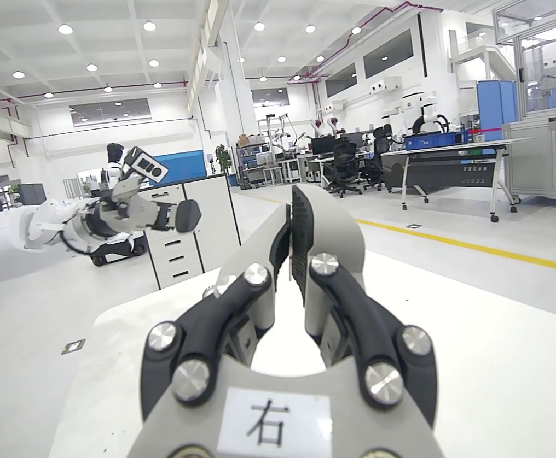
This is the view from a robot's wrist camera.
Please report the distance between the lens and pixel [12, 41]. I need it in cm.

Close to 329.2 centimeters.

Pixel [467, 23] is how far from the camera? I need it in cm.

I'd estimate 463.5 centimeters.

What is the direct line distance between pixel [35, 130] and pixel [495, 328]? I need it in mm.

Around 7712 millimeters.

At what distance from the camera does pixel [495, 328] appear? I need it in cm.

I'd estimate 31.9 centimeters.

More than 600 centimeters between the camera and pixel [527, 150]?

no

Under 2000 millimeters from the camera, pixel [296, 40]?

no

